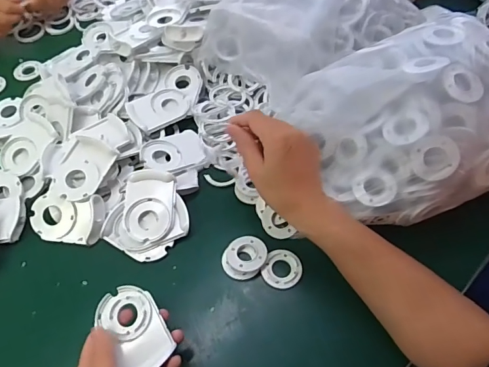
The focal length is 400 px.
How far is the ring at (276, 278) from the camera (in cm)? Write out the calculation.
Edge pixels: (260, 270), (302, 270)
Physical span ≈ 4.7 cm
Span in the image = 302 - 260 = 42 px
Depth = focal length * physical span / span in the image = 400 * 4.7 / 42 = 44.8 cm
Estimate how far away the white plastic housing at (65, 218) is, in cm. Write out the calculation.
Edge pixels: (29, 219), (104, 219)
Physical span ≈ 9.0 cm
Span in the image = 104 - 29 = 75 px
Depth = focal length * physical span / span in the image = 400 * 9.0 / 75 = 48.0 cm
